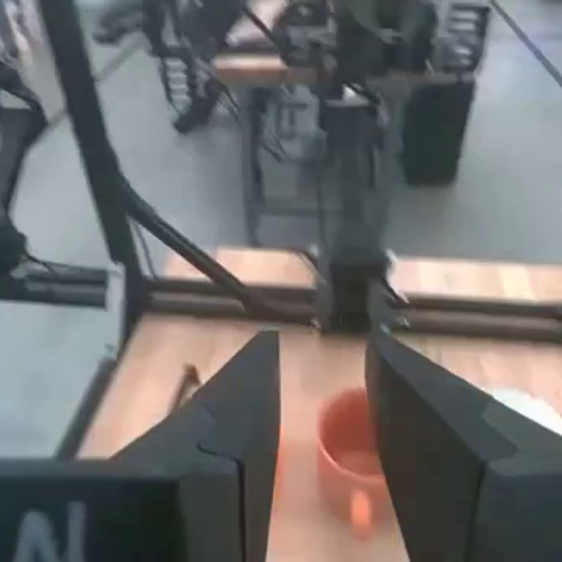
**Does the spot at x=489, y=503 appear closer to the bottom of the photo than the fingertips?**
Yes.

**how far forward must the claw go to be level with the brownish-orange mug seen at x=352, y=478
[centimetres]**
Approximately 28.7 cm.

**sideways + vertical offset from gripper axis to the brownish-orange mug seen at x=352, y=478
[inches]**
Go 2.8 in to the right and 11.2 in down.

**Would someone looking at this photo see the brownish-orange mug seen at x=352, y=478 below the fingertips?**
Yes.

